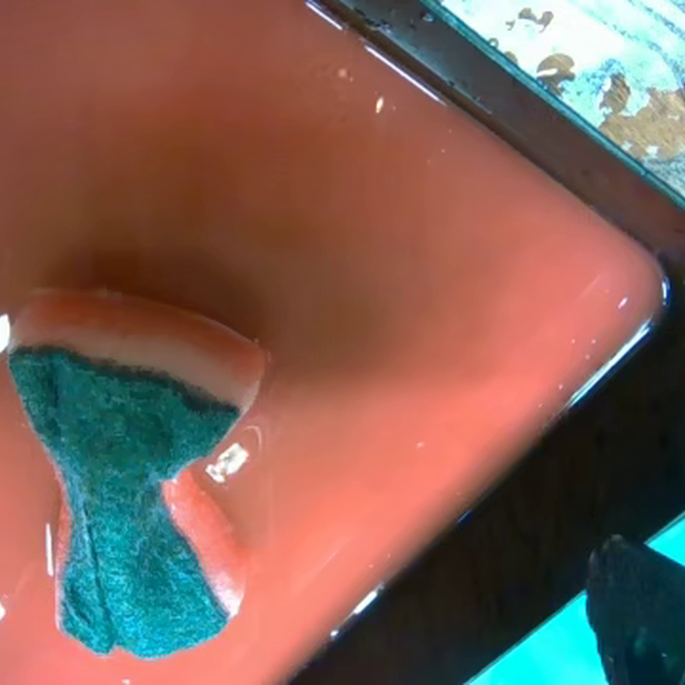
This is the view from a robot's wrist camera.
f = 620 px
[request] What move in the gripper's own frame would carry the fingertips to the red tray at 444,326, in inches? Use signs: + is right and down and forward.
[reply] 1.5, -0.4, 2.5
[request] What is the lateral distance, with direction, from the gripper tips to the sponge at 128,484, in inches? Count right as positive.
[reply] -1.4
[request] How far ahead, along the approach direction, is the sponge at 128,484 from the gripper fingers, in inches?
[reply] 1.4
